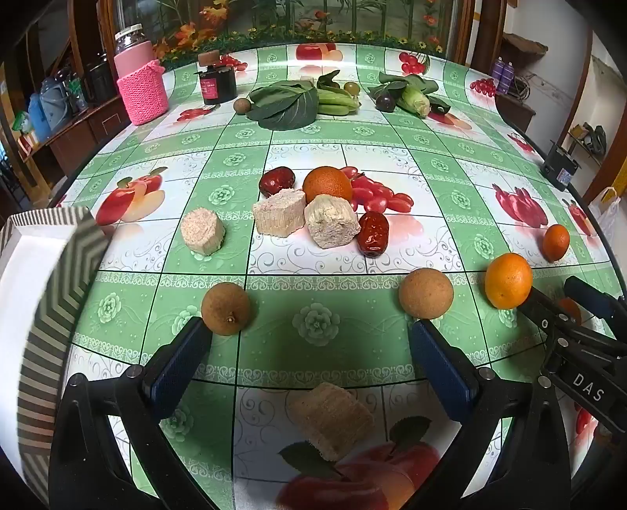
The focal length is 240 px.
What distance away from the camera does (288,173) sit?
0.16m

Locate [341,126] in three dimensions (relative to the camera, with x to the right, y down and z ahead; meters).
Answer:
(0.034, -0.144, 0.239)

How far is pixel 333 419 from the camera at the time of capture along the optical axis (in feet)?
0.23

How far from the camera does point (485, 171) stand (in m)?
0.21

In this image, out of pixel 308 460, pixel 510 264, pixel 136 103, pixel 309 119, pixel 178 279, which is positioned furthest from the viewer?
pixel 136 103

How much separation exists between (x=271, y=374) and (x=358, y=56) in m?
0.53

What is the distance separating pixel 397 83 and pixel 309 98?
0.489 feet

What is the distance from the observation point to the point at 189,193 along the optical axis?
0.574 ft

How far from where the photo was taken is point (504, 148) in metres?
0.26

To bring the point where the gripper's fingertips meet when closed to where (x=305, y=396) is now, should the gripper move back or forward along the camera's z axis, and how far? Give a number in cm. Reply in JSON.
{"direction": "back", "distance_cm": 5.1}

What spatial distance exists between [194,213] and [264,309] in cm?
7.2

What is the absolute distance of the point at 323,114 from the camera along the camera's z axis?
0.859 feet

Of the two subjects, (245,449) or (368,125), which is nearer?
(245,449)

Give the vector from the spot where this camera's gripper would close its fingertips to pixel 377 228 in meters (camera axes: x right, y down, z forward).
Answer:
(0.038, -0.051, 0.002)

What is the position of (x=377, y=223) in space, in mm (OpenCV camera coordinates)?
(38, -19, 134)

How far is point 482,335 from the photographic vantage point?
4.31 inches

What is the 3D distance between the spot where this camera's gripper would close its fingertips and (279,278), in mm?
28

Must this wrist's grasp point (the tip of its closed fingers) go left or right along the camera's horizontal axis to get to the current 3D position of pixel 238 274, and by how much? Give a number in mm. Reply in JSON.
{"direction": "left", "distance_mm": 41}

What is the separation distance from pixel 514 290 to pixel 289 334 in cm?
12.7

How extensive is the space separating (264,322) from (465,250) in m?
0.14

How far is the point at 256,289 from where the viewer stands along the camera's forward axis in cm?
12.8

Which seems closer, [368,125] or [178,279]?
[178,279]

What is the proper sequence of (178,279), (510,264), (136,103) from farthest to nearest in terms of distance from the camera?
(136,103)
(178,279)
(510,264)

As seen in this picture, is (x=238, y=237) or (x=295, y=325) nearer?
(x=295, y=325)

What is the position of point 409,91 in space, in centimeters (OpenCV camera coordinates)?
(14.0, -23.4, 26.4)

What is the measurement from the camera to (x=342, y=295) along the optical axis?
12.7 centimetres

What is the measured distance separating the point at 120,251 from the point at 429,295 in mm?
206
